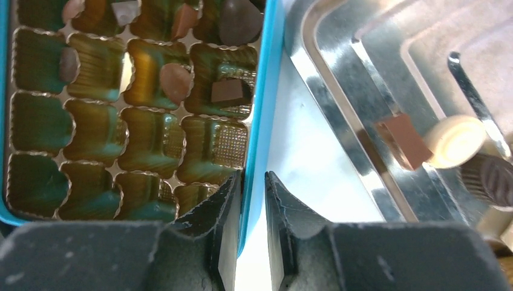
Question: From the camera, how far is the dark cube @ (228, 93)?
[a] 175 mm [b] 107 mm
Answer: [a]

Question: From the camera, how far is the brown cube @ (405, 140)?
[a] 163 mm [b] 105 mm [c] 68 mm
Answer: [a]

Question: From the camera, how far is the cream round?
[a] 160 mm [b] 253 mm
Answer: [a]

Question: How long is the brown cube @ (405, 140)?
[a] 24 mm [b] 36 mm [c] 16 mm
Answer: [b]

